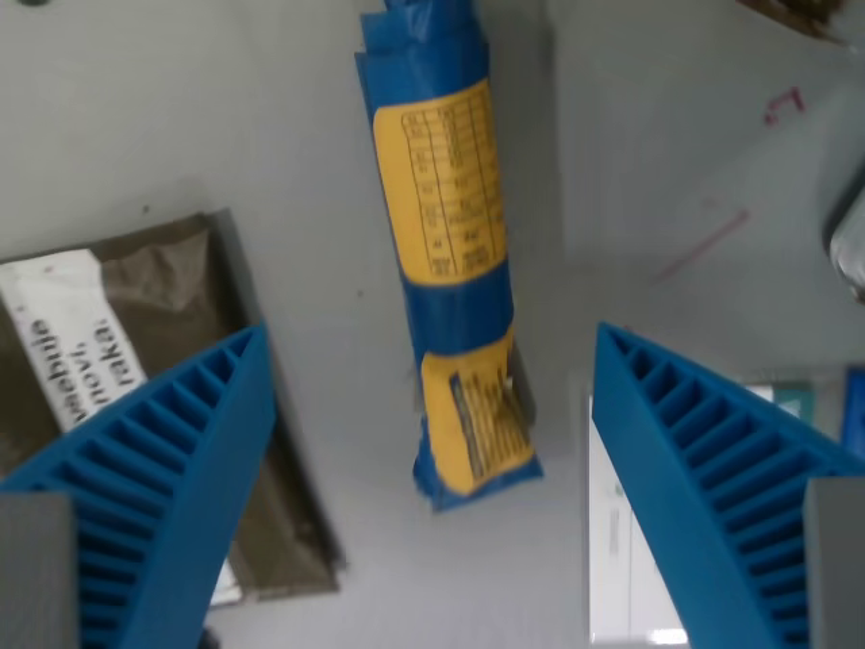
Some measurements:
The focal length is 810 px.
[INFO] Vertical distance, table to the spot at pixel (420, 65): 1.4 inches
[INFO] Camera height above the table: 9.8 inches
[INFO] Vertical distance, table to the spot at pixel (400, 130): 1.2 inches
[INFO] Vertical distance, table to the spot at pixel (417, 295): 1.1 inches
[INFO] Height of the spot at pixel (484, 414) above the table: 1.3 inches
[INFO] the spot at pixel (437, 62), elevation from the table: 1.4 inches
